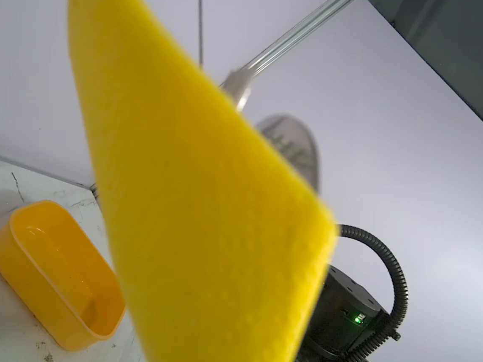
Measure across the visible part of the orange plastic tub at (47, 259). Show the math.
True size ≈ 15.9 cm
Opposite edges: (25, 304), (95, 247)
Size in the image = √((95 − 25)² + (304 − 247)²) = 90 px
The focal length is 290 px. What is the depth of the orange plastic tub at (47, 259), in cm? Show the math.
Depth = focal length × true size ÷ size in the image = 290 × 15.9 ÷ 90 = 51.2 cm
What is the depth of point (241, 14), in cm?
67.7
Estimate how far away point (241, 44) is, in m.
0.767
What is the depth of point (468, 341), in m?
0.644
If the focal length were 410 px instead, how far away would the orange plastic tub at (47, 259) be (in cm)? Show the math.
Depth = focal length × true size ÷ size in the image = 410 × 15.9 ÷ 90 = 72.4 cm
